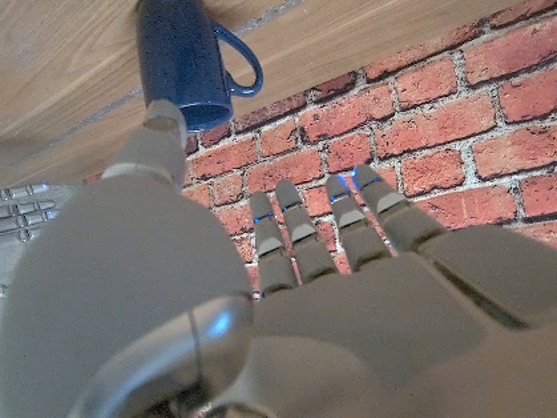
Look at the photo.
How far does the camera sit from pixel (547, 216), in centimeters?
46.3 centimeters.
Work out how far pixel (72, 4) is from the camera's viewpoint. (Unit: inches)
10.1 inches.
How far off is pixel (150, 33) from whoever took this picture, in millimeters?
266 millimeters.
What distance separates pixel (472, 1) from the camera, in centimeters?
41.9 centimeters.
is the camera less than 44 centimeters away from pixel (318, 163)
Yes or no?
No.
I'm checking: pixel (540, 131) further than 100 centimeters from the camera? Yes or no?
No.
